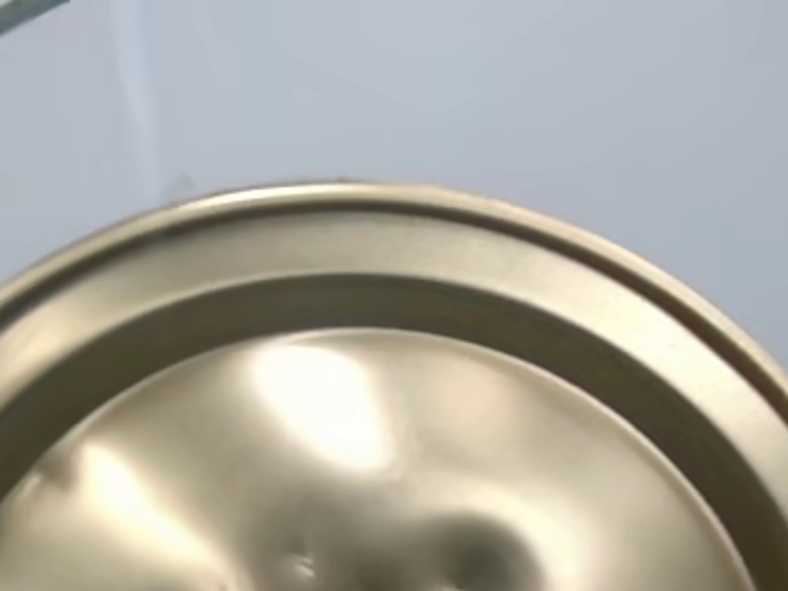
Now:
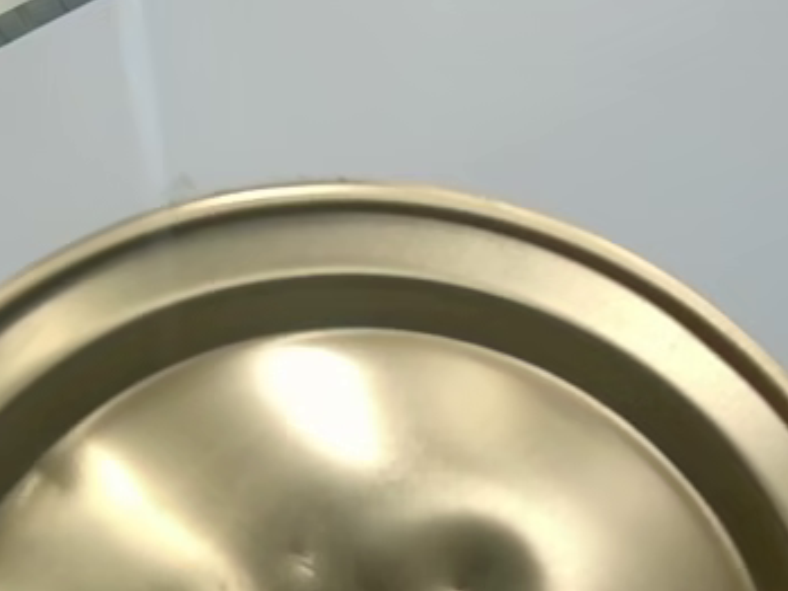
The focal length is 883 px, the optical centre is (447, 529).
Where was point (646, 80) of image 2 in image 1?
[642, 76]
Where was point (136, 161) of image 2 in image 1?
[128, 159]
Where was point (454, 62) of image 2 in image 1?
[449, 58]
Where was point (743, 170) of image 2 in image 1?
[740, 166]
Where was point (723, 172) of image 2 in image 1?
[719, 169]
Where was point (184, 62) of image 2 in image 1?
[175, 58]
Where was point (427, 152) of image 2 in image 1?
[422, 149]
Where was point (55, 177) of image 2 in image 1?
[46, 175]
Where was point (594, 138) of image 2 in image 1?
[590, 135]
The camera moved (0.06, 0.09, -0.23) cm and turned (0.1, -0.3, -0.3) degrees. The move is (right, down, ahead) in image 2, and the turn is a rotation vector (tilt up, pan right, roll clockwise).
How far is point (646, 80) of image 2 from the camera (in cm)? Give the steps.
In image 1: (642, 76)
Lens distortion: small
Without the rotation = (642, 76) rotated by (-0.1, 0.3, 0.3) degrees = (649, 78)
Parallax in x = 649 - 646 = 3 px, too small to triangulate
Estimated depth ≈ 36.6 cm
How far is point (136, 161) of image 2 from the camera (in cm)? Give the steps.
In image 1: (128, 159)
Lens distortion: small
Without the rotation = (128, 159) rotated by (-0.1, 0.3, 0.3) degrees = (135, 160)
Parallax in x = 135 - 136 = -1 px, too small to triangulate
Estimated depth ≈ 36.9 cm
